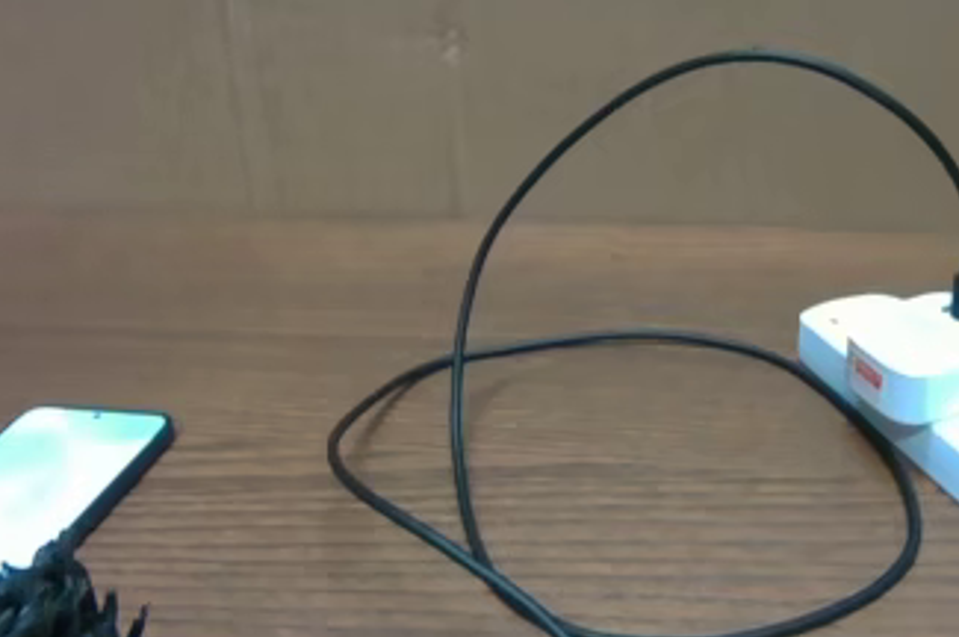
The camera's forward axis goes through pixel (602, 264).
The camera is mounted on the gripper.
Prompt: Tell me where the phone is, measured from the fingertips: x, y, z in millimetres, camera axes x right, y down, z forward.
Response: (-232, 55, 299)

